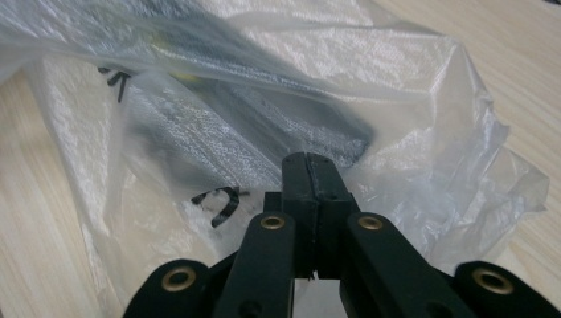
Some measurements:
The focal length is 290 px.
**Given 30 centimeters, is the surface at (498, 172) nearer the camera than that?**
yes

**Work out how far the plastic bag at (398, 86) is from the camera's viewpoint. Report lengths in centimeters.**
about 23.0 centimeters

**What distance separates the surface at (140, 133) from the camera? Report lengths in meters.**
about 0.190 meters

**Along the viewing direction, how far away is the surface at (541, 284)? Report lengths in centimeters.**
about 17.4 centimeters

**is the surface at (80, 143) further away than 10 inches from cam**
no

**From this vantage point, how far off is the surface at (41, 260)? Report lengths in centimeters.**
about 17.2 centimeters

